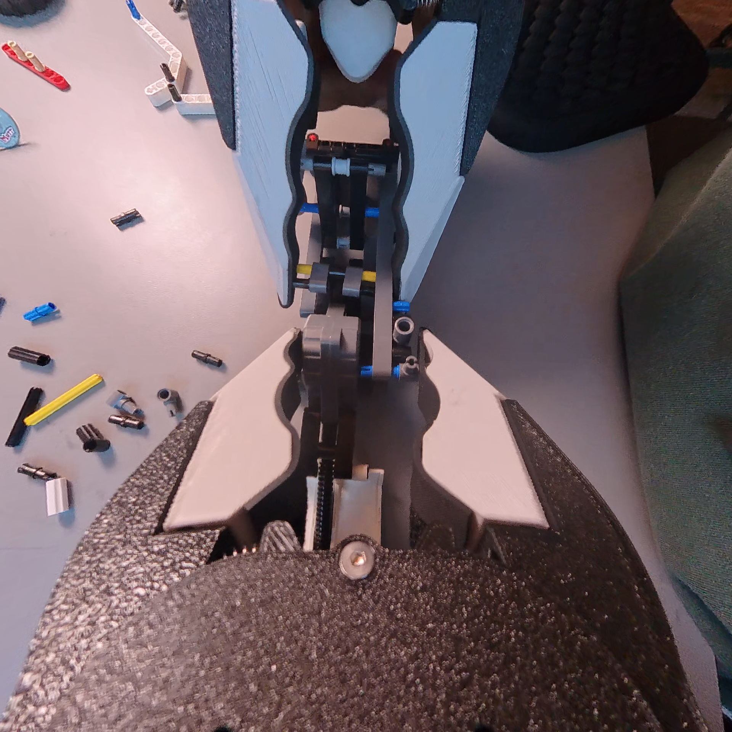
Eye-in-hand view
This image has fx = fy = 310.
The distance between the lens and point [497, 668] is 0.041 metres.
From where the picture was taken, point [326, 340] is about 0.122 metres away.
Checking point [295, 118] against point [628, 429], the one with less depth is point [295, 118].
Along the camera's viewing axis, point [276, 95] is 0.103 metres out.
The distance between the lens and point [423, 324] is 0.186 metres.
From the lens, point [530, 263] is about 0.199 metres away.
